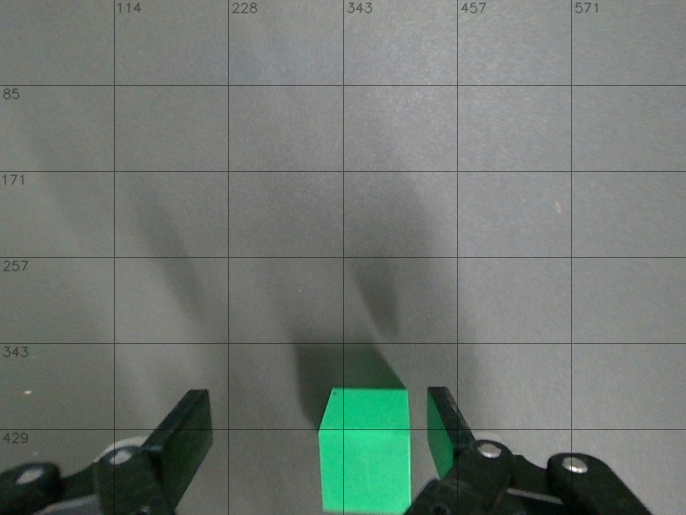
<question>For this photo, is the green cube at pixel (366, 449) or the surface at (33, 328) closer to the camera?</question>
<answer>green cube at pixel (366, 449)</answer>
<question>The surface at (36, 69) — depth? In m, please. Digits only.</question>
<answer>0.176</answer>
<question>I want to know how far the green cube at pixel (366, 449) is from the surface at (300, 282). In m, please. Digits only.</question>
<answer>0.072</answer>
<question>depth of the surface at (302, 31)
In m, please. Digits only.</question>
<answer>0.165</answer>
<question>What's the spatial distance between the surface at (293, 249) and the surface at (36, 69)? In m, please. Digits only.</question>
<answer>0.134</answer>
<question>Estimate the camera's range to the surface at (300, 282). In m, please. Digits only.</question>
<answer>0.182</answer>
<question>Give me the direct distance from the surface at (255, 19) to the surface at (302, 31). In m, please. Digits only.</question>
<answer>0.020</answer>
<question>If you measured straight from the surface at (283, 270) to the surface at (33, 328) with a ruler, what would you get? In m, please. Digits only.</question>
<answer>0.126</answer>
